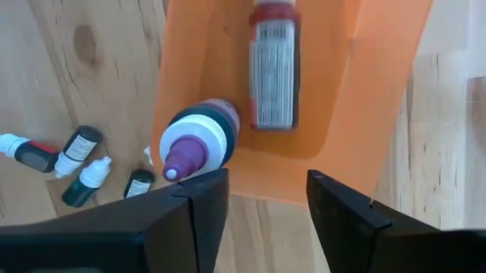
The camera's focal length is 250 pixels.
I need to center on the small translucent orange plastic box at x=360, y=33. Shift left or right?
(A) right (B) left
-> (A) right
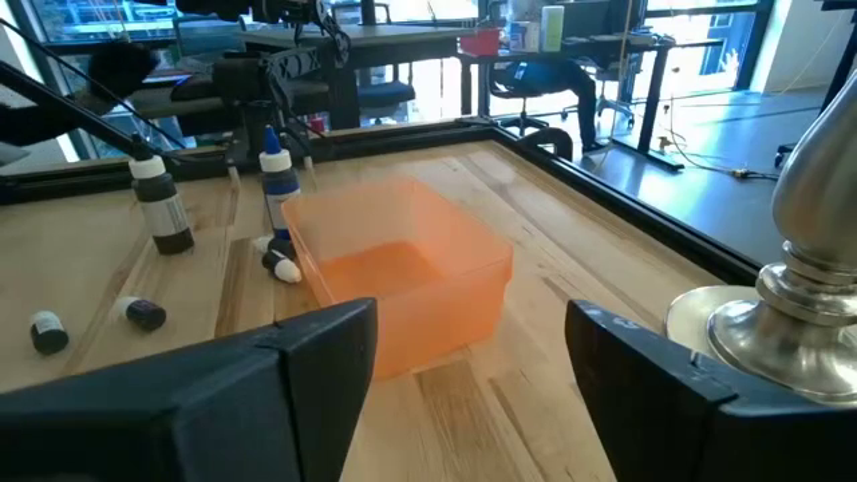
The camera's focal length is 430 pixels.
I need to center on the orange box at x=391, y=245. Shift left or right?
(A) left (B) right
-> (A) left
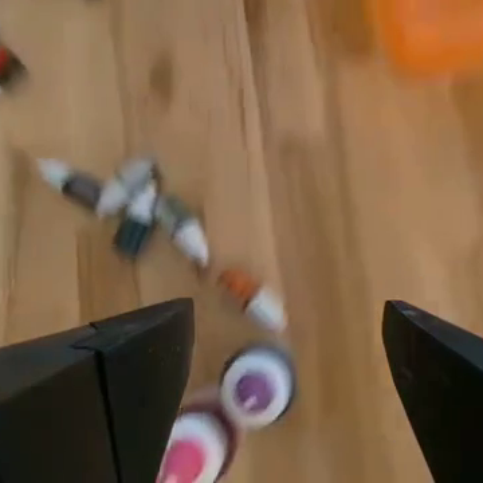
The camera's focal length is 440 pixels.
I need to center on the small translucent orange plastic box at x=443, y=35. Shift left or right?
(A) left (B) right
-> (B) right
